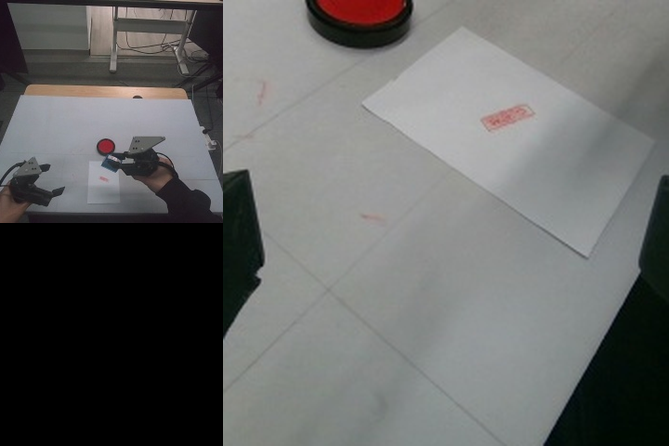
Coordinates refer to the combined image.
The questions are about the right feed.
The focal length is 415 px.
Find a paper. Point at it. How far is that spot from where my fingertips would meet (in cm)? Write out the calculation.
Where the fingertips would meet: at (441, 211), depth ≈ 10.8 cm
Paper: at (509, 134), depth ≈ 24.2 cm
Ahead = object depth − fingertip depth = 24.2 − 10.8 = 13.4 cm
Right of the fingertips ≈ 4.6 cm
Down from the fingertips ≈ -5.1 cm
Straight-line distance = √(ahead² + right² + down²) = √(13.4² + 4.6² + (-5.1)²) = 15.1 cm
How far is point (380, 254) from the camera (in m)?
0.193
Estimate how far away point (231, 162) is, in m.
0.206
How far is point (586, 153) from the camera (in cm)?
24.3
